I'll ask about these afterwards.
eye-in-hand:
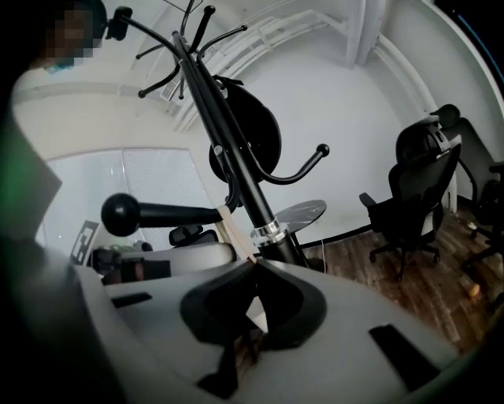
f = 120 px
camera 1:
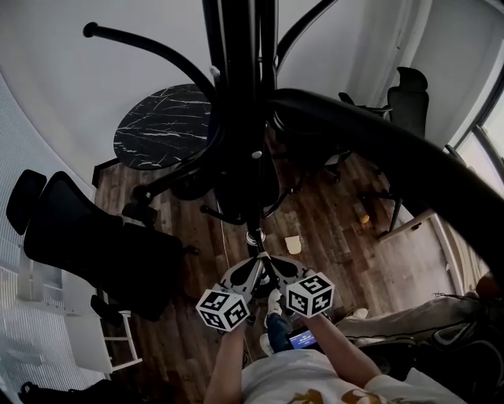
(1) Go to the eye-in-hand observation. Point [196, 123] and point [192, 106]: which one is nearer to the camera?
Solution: point [192, 106]
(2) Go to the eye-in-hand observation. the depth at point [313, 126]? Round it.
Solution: 4 ft
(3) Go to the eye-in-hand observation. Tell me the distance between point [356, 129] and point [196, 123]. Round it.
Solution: 9 ft
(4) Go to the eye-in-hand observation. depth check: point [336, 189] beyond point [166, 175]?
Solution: no
